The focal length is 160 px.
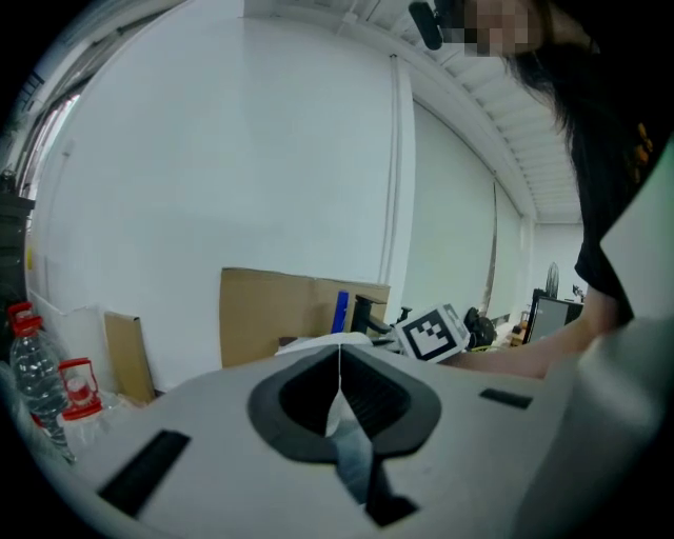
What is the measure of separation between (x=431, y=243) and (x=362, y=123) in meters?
0.836

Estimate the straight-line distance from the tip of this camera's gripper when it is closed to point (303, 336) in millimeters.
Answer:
459

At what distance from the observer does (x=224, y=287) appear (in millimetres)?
433

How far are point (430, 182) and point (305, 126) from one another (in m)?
0.909

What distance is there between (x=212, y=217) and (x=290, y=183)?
0.281 metres

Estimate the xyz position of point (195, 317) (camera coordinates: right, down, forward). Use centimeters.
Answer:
(-47.6, 16.8, 40.7)

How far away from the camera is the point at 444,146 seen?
40.21 inches

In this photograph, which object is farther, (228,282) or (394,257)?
(394,257)

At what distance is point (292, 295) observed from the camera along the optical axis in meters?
0.500

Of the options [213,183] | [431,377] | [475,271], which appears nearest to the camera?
[431,377]

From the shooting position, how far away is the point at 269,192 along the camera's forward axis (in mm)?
474

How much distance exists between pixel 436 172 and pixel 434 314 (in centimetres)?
128.6

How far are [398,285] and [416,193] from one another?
0.658m

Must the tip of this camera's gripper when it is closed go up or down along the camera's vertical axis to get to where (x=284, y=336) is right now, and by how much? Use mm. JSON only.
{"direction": "down", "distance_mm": 180}

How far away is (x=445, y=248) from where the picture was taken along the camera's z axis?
3.508 ft

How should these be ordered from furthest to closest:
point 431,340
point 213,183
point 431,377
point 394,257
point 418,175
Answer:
point 418,175 → point 394,257 → point 213,183 → point 431,340 → point 431,377

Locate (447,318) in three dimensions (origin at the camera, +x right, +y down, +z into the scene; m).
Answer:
(0.127, 0.061, 0.160)

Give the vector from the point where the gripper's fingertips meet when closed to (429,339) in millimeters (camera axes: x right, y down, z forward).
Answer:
(100, 33, 53)

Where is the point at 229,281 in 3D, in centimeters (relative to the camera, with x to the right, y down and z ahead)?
(-34.2, 4.6, 43.7)

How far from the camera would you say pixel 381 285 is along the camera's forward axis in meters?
0.612

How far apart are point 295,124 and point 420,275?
1050mm

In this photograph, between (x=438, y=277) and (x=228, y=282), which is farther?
(x=438, y=277)

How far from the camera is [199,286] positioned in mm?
412

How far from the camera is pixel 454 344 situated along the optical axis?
0.475 feet

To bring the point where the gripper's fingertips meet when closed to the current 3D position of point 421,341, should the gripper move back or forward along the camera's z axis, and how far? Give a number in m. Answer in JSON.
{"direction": "forward", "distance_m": 0.057}

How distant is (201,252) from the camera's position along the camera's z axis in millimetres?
410
